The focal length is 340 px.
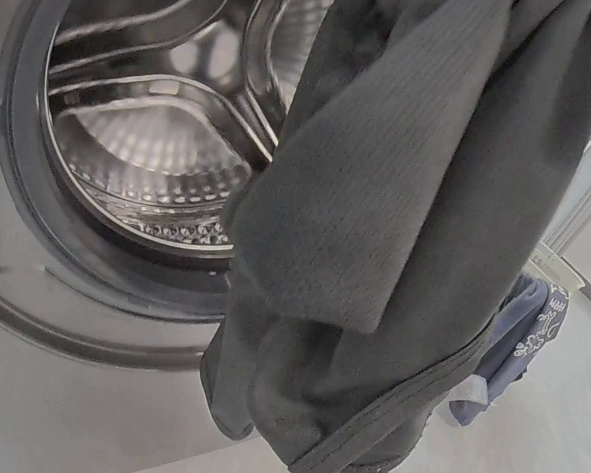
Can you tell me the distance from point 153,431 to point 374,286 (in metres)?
0.391

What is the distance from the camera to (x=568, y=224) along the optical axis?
1.688 m

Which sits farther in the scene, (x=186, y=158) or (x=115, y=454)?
(x=186, y=158)

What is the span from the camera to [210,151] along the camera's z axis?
53.4cm

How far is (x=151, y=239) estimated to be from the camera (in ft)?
1.066

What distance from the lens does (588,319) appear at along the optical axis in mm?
1447

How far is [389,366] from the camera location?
10.0cm

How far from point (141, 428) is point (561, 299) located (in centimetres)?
69.7

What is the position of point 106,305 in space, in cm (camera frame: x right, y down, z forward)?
(-14.5, 4.4, 25.4)

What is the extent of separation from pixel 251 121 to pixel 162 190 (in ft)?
0.526

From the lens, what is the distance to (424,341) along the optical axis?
0.315 ft

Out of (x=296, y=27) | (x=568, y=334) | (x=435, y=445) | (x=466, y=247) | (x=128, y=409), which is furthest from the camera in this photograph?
(x=568, y=334)

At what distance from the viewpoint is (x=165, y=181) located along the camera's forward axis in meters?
0.523

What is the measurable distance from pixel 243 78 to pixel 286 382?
450mm

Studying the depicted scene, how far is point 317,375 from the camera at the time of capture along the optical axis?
0.115 meters

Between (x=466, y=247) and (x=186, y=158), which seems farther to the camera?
(x=186, y=158)

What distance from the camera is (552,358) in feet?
3.200

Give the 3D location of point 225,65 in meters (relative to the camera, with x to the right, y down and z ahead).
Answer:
(-0.098, -0.223, 0.458)

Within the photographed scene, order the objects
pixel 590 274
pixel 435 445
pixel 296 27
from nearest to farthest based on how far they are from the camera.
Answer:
pixel 296 27 < pixel 435 445 < pixel 590 274

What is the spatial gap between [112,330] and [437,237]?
0.271 meters

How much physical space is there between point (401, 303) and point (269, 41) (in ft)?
1.497

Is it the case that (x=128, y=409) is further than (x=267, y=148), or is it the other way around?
(x=267, y=148)

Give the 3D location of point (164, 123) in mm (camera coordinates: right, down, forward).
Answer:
(-181, -157, 484)
